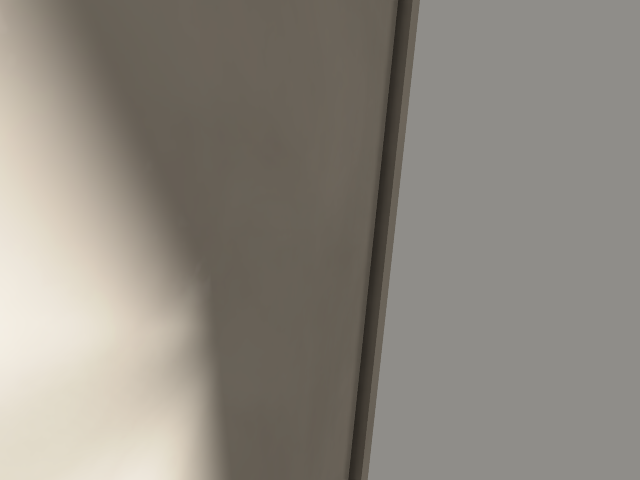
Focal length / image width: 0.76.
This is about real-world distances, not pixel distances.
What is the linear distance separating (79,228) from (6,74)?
0.12 metres

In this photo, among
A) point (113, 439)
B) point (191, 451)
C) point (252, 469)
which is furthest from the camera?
point (252, 469)

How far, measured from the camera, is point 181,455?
54.8 centimetres

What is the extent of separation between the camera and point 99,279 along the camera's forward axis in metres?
0.41

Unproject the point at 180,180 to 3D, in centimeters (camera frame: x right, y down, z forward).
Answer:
(-13.8, -5.9, 48.8)

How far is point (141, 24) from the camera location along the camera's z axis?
0.42 metres

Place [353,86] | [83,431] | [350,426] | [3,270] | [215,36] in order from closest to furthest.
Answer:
[3,270]
[83,431]
[215,36]
[353,86]
[350,426]

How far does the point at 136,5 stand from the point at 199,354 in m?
0.35

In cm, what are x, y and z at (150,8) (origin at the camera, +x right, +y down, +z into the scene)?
(-14.6, -20.0, 42.6)

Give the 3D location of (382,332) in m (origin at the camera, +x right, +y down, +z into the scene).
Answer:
(0.139, 0.205, 1.092)

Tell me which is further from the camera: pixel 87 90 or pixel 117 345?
pixel 117 345

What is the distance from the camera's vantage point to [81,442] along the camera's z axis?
16.56 inches

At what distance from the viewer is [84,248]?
398 mm

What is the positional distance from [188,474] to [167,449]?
61 millimetres

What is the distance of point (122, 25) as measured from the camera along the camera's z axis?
40.2 cm

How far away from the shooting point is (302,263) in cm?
75.6

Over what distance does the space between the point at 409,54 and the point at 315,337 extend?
1.961ft

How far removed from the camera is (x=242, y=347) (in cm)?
63.3

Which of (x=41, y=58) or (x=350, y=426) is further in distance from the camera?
(x=350, y=426)

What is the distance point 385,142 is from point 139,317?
0.69 metres

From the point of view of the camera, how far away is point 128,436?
18.51 inches

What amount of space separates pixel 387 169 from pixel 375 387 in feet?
1.58

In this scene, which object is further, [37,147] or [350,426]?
[350,426]
